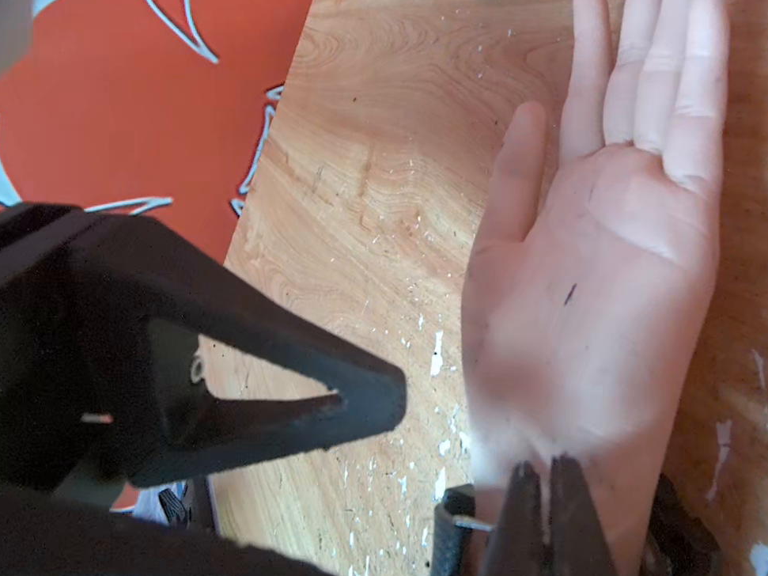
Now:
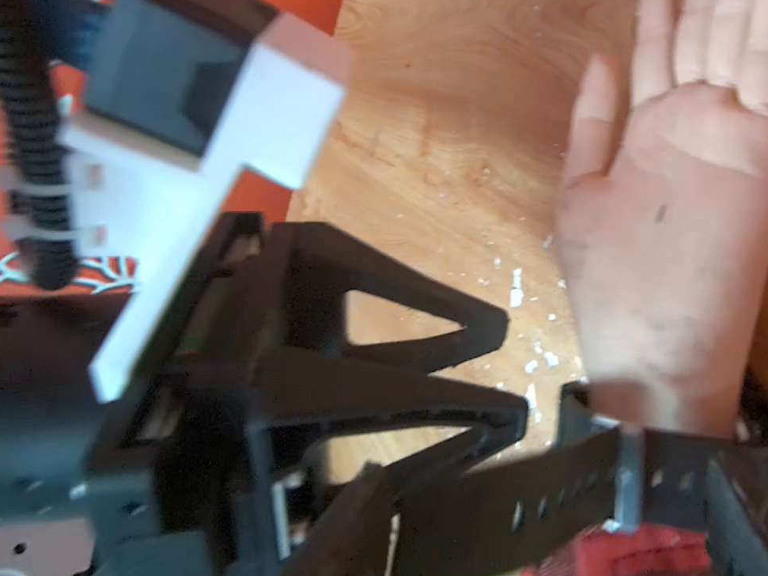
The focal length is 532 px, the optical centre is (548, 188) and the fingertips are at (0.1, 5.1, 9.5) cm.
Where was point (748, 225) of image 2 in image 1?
[662, 321]
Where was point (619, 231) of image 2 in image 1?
[524, 310]
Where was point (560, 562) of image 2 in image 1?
out of view
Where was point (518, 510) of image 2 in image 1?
out of view
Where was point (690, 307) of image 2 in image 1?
[588, 416]
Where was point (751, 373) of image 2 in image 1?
[669, 489]
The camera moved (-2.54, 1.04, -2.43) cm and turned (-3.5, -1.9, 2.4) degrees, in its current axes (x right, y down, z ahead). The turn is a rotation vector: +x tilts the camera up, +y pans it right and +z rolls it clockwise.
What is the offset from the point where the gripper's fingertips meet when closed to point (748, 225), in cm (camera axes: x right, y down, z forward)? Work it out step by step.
Same point in image 1: (662, 321)
Lens distortion: small
Corrected for the turn = (662, 321) rotated by (3.5, 1.9, -2.4) degrees = (684, 283)
Parallax in x = 684 - 748 = -64 px
Pixels from centre = 684 - 548 = 136 px
Depth = (focal length * move right - pixels from centre * move ahead) / parallax = (532 * (-2.54) - 136 * (-2.43)) / (-64) = (-1351.28 - (-330.48)) / (-64) = -1020.8 / (-64) = 15.9 cm
Right of the camera = (x - centre x) * depth / focal length = (748 - 548) * 15.9 / 532 = 6.0 cm
Down from the camera = (y - centre y) * depth / focal length = (225 - 188) * 15.9 / 532 = 1.1 cm
From the fingertips = (right, down, depth) - fingertips = (6.0, 1.1, 15.9) - (0.1, 5.1, 9.5) = (5.9, -4.0, 6.4) cm
Between the fingers? no
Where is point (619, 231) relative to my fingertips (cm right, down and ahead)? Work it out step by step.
Same point in image 1: (524, 310)
Lens distortion: small
Corrected for the turn = (524, 310) rotated by (3.5, 1.9, -2.4) degrees = (546, 277)
Parallax in x = 546 - 619 = -73 px
Pixels from centre = 546 - 548 = -2 px
Depth = (focal length * move right - pixels from centre * move ahead) / parallax = (532 * (-2.54) - (-2) * (-2.43)) / (-73) = (-1351.28 - 4.86) / (-73) = -1356.14 / (-73) = 18.6 cm
Right of the camera = (x - centre x) * depth / focal length = (619 - 548) * 18.6 / 532 = 2.5 cm
Down from the camera = (y - centre y) * depth / focal length = (231 - 188) * 18.6 / 532 = 1.5 cm
From the fingertips = (right, down, depth) - fingertips = (2.5, 1.5, 18.6) - (0.1, 5.1, 9.5) = (2.4, -3.6, 9.1) cm
Between the fingers? no
